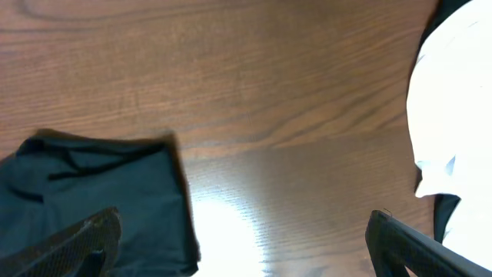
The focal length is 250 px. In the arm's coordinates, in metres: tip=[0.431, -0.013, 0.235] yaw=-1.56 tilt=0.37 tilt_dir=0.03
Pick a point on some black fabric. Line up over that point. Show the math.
Black fabric: at (69, 177)
Spot straight below the gripper: (245, 153)
Error right in the image ≈ -0.239 m
Error up in the image ≈ -0.034 m
Image right, in the arm's axes = (cos(yaw), sin(yaw)) = (cos(-1.56), sin(-1.56)) = (0.011, -1.000)
Image up, in the arm's axes = (-sin(yaw), cos(yaw)) = (1.000, 0.011)
Move = error right × image right + error up × image up = -0.239 × (0.011, -1.000) + (-0.034) × (1.000, 0.011) = (-0.037, 0.239) m
Target = tip + move = (0.431, -0.013) + (-0.037, 0.239) = (0.394, 0.226) m
Distance to move = √((-0.037)² + 0.239²) = 0.242 m
Lined up to begin with (within 0.02 m)? 0.242 ≥ 0.02, so no
